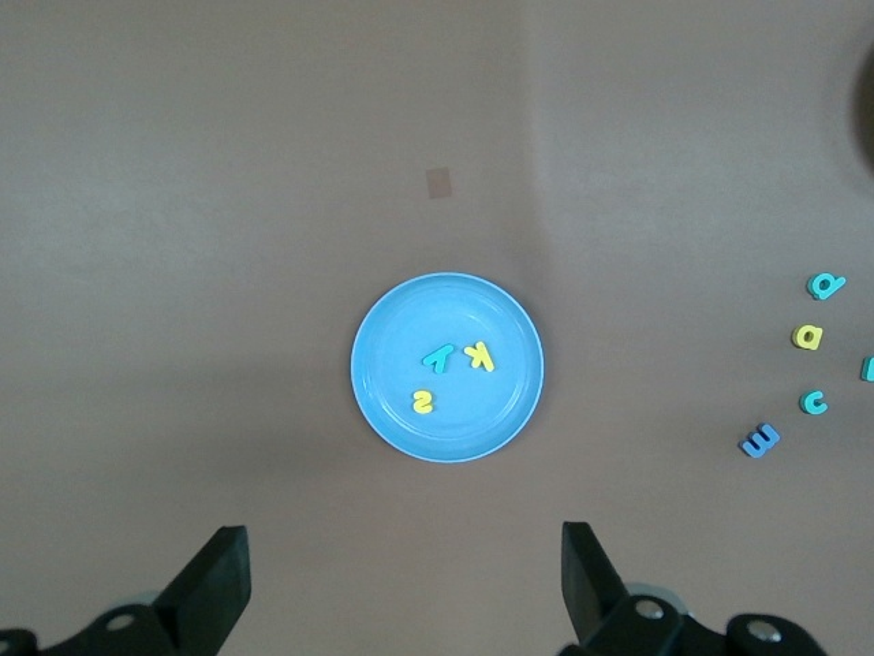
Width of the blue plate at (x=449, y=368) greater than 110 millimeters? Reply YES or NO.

YES

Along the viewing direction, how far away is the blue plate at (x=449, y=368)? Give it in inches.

22.1 inches from the camera.

